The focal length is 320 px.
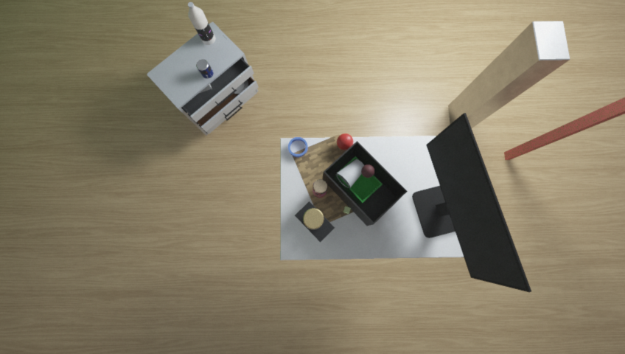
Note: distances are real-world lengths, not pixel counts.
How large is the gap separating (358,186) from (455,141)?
49.9 cm

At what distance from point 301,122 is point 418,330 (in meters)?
1.75

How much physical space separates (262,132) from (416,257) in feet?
5.08

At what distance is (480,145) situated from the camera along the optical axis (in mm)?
2481

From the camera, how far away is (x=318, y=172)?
4.969 ft

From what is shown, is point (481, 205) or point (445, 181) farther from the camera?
point (445, 181)

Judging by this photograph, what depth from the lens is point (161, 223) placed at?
2.38m

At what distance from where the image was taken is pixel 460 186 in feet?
3.87

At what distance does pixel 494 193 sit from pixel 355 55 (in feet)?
6.44

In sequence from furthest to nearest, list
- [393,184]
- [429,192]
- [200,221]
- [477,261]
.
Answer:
1. [200,221]
2. [429,192]
3. [393,184]
4. [477,261]

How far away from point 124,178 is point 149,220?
39.4 cm

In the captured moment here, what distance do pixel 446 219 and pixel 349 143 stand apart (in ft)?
1.85

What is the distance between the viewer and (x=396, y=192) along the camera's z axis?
1.44 meters

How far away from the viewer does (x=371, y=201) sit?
1.48 m

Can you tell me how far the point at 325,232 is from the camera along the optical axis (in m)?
1.33

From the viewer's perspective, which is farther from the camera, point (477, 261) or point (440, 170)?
point (440, 170)

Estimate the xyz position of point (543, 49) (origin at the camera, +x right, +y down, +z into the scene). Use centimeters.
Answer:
(110.9, -61.4, 152.9)

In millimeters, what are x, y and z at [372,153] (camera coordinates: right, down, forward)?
(289, -112, 1532)

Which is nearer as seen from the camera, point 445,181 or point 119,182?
point 445,181

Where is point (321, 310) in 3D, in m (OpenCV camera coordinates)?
(0.065, 0.948, 2.255)

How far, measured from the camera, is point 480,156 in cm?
101.1

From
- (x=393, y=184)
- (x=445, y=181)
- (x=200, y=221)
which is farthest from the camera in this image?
(x=200, y=221)

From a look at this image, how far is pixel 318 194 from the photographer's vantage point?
137.6 centimetres
